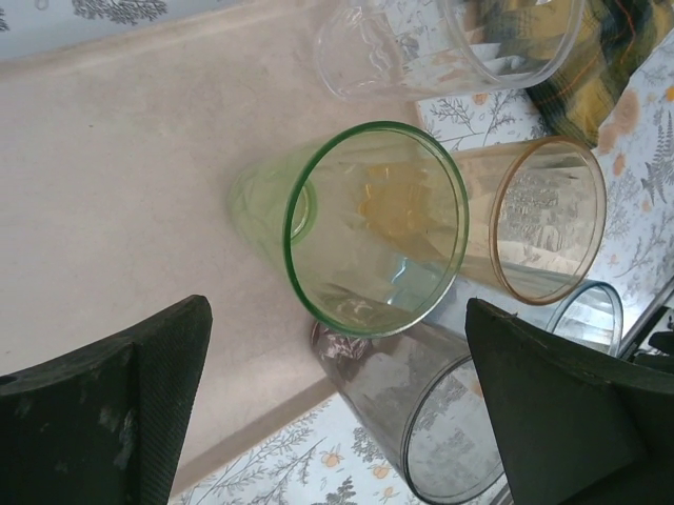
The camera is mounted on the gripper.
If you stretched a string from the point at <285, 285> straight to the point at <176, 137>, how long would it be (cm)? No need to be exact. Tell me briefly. Approximately 12 cm.
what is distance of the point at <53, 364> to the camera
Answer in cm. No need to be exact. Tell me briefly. It's about 9 cm away.
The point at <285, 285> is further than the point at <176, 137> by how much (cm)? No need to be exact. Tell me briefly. 5 cm, approximately.
